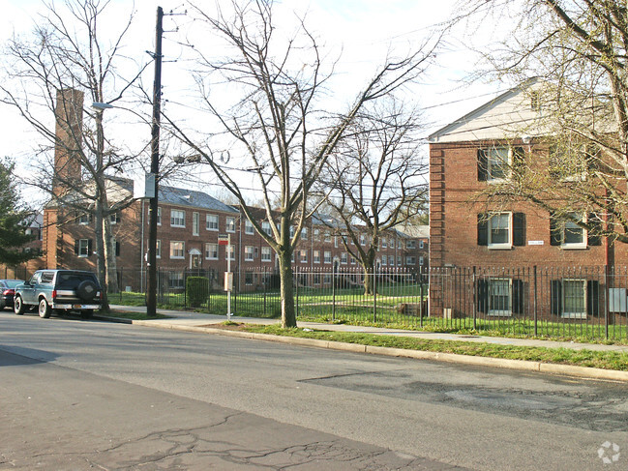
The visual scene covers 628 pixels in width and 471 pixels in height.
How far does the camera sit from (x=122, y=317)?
70.1ft

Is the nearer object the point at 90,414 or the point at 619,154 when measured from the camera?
the point at 90,414

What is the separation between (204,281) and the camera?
25.2 metres

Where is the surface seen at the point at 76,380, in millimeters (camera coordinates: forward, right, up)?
(8695, -3616, -2214)

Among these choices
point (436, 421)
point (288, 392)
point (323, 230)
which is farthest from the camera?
point (323, 230)

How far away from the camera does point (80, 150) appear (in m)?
23.2

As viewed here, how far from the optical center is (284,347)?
13.9 metres

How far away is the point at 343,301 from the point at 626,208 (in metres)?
11.4

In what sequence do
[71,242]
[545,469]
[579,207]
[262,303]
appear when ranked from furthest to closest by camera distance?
[71,242]
[262,303]
[579,207]
[545,469]

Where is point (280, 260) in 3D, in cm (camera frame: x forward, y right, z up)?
(1722, -102, -76)

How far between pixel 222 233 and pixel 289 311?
121ft

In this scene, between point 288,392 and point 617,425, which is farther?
point 288,392

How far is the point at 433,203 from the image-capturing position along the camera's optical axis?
25578 millimetres

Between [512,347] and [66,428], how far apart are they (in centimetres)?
965

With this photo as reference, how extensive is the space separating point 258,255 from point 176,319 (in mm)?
38081

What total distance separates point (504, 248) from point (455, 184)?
351 cm

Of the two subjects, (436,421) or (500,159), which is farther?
(500,159)

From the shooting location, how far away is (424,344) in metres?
13.4

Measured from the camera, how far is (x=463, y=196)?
2522 centimetres

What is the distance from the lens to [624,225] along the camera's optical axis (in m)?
11.7

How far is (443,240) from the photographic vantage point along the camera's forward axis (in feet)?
83.8

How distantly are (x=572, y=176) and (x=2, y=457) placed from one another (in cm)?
1094

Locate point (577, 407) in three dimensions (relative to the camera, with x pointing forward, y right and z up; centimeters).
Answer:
(766, 353, -231)
